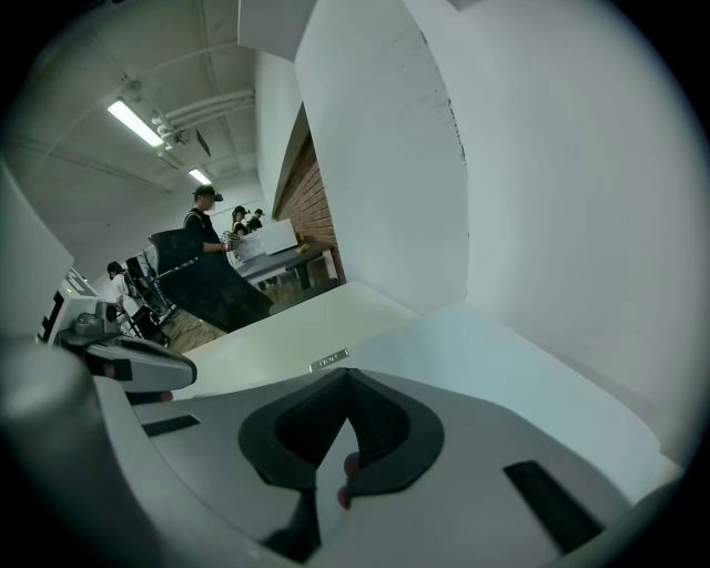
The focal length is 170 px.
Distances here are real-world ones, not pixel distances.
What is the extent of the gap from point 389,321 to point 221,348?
345 mm

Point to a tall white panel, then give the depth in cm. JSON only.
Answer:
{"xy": [383, 168], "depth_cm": 21.7}

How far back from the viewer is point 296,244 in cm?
145.6

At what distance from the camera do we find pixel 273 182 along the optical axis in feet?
5.57

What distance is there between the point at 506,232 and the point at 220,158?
5149mm

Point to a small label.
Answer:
[328,359]

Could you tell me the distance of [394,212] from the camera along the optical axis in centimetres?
23.6

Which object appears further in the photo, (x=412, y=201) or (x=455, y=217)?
(x=412, y=201)

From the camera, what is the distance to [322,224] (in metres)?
1.19

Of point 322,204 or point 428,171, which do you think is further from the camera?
point 322,204

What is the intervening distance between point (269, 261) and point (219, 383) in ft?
3.56

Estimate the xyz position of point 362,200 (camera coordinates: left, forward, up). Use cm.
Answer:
(-1.5, 29.9, 16.5)

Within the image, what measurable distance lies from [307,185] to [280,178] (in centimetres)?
48.7

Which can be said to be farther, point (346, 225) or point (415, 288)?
point (346, 225)

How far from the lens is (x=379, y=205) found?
26.1 cm

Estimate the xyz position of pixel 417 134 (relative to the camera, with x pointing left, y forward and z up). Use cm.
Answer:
(-7.2, 14.5, 17.2)

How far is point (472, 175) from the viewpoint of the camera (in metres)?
0.12

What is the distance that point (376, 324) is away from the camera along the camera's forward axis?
0.27 meters

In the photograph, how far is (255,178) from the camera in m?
4.14
